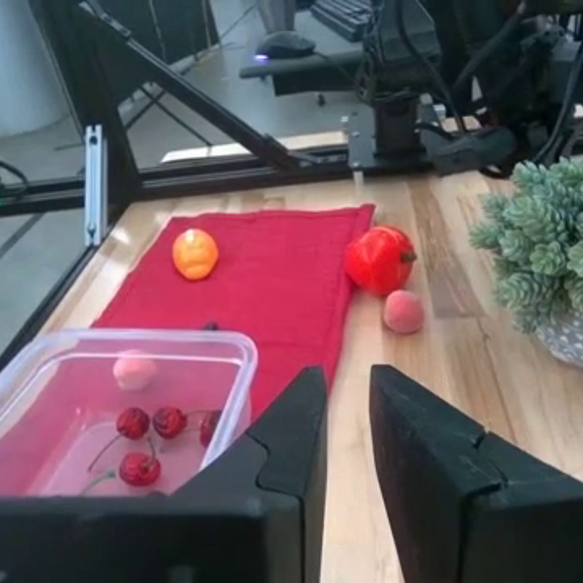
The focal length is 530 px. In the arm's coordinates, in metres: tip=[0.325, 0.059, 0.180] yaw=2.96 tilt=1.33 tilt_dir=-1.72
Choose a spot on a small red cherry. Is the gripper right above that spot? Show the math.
Small red cherry: at (140, 467)
Where the gripper would land: below the image
Gap right in the image ~ -0.129 m
Gap up in the image ~ 0.126 m
Image right, in the arm's axes = (cos(yaw), sin(yaw)) = (cos(2.96), sin(2.96)) = (-0.984, 0.181)
Image up, in the arm's axes = (-sin(yaw), cos(yaw)) = (-0.181, -0.984)
Move = gap right * image right + gap up * image up = -0.129 * (-0.984, 0.181) + 0.126 * (-0.181, -0.984) = (0.104, -0.147) m
Target = tip + move = (0.325, 0.059) + (0.104, -0.147) = (0.429, -0.088) m
Length of the move = sqrt(0.104**2 + (-0.147)**2) = 0.180 m
Lined up (within 0.02 m)? 0.180 >= 0.02, so no
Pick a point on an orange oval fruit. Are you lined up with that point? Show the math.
Orange oval fruit: at (196, 253)
Where the gripper would land: below the image
Gap right in the image ~ -0.129 m
Gap up in the image ~ 0.367 m
Image right, in the arm's axes = (cos(yaw), sin(yaw)) = (cos(2.96), sin(2.96)) = (-0.984, 0.181)
Image up, in the arm's axes = (-sin(yaw), cos(yaw)) = (-0.181, -0.984)
Move = gap right * image right + gap up * image up = -0.129 * (-0.984, 0.181) + 0.367 * (-0.181, -0.984) = (0.061, -0.384) m
Target = tip + move = (0.325, 0.059) + (0.061, -0.384) = (0.386, -0.325) m
Length of the move = sqrt(0.061**2 + (-0.384)**2) = 0.389 m
Lined up (within 0.02 m)? 0.389 >= 0.02, so no
